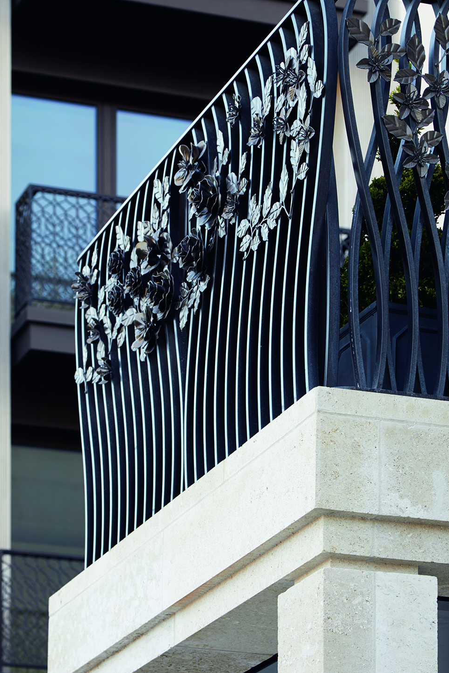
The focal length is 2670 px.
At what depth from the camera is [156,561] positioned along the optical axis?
12.1m

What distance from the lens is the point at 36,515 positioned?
28.8 m

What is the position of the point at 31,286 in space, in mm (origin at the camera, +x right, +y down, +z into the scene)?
(-2072, -537, 28711)

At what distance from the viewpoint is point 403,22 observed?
35.0 feet

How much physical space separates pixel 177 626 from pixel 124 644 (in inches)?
44.8

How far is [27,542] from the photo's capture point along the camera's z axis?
93.5 ft

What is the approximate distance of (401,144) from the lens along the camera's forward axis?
403 inches

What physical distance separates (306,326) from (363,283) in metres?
2.44

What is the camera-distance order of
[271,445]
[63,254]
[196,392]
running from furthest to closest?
[63,254]
[196,392]
[271,445]

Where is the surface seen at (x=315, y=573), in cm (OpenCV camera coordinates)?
(32, 83, 938)

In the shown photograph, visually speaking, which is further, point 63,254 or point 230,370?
point 63,254

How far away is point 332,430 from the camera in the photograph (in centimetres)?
939

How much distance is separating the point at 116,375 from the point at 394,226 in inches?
155

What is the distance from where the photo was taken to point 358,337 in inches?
392

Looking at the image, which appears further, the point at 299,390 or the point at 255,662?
the point at 255,662

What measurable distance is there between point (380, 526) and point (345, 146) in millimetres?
22844

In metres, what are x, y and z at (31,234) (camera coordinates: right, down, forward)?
(-2.08, -1.10, 28.82)

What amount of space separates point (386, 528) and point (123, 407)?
492 centimetres

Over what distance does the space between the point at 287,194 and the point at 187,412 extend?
198 centimetres

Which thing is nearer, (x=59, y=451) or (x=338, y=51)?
(x=338, y=51)

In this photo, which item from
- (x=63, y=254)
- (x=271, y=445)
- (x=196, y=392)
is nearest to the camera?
(x=271, y=445)

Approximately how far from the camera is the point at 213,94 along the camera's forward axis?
3164 cm

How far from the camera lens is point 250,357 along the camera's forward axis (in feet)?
37.1
